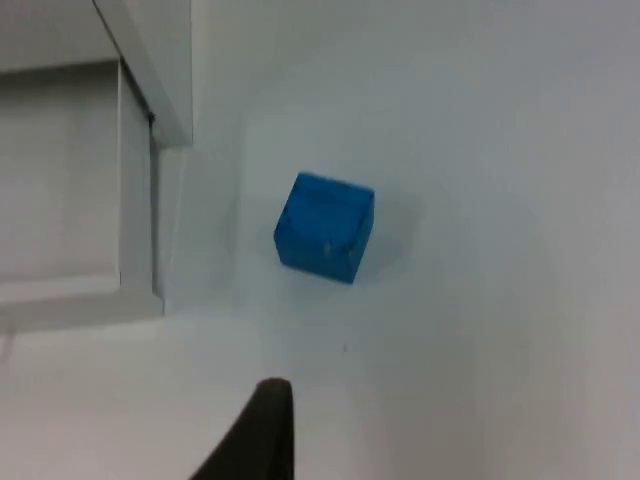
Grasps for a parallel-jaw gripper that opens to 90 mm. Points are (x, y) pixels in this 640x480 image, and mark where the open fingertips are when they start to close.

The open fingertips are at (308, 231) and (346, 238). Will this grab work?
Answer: No

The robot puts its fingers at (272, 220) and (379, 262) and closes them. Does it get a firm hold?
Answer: Yes

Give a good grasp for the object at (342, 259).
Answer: [[275, 220], [380, 249]]

